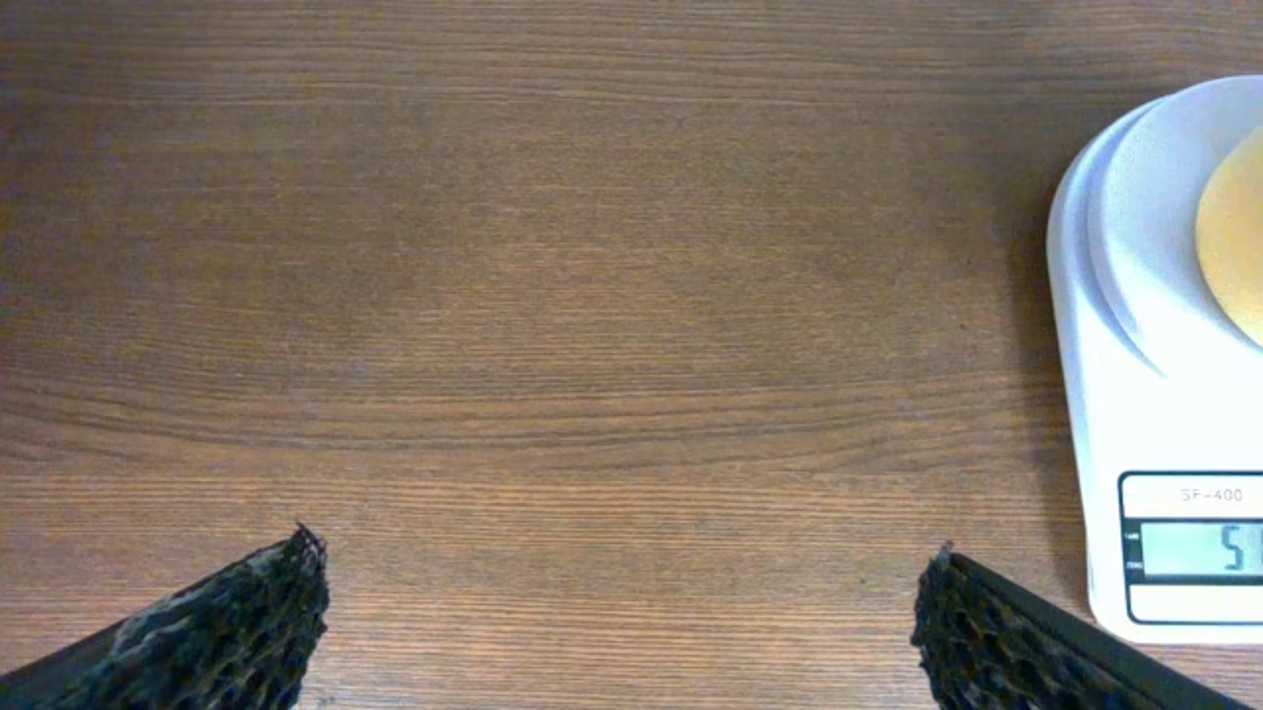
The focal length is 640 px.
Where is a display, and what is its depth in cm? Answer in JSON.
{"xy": [1190, 549], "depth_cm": 23.5}
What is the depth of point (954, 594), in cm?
9.1
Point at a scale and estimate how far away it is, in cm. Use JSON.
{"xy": [1159, 361], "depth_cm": 24.0}
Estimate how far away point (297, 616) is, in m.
0.087
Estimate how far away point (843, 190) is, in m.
0.290
